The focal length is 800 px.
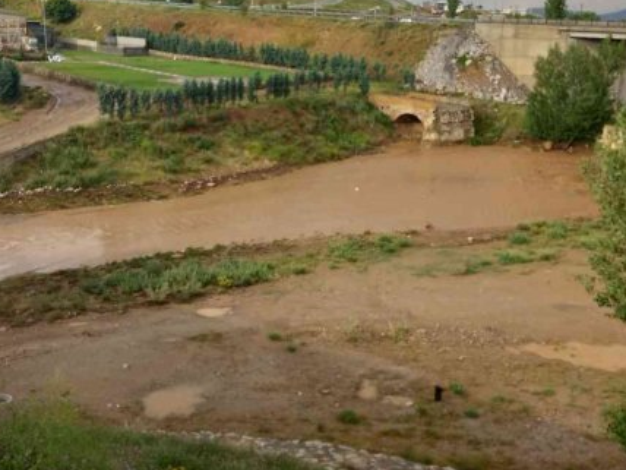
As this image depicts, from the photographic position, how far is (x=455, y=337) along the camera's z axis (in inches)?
825

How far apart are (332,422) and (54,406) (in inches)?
290

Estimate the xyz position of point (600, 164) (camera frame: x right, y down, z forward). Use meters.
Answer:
(4.20, -1.03, 11.88)

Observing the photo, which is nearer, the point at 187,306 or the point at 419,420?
the point at 419,420

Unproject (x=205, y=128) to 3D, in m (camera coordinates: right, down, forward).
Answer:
(-6.03, -5.99, 44.62)

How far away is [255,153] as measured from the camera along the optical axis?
44603 mm

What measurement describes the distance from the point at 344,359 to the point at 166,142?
25.5m

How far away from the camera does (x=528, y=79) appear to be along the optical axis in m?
57.1

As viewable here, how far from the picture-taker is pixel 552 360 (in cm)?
1963

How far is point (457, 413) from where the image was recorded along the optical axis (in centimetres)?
1671

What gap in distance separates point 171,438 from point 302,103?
1531 inches

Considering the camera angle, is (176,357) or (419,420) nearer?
(419,420)

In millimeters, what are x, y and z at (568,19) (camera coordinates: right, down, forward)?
(18830, -15875, 59071)

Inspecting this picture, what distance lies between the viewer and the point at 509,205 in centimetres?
3859

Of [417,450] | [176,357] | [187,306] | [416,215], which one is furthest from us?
[416,215]

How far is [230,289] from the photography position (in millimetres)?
25284

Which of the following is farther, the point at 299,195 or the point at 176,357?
the point at 299,195

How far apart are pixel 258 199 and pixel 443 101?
20.6m

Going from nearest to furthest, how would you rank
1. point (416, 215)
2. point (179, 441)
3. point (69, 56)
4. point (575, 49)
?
point (179, 441), point (416, 215), point (575, 49), point (69, 56)

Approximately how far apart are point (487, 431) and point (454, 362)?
3472 mm

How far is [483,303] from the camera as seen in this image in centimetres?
2357

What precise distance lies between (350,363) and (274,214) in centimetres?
1772

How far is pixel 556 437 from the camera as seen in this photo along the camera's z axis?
51.8ft
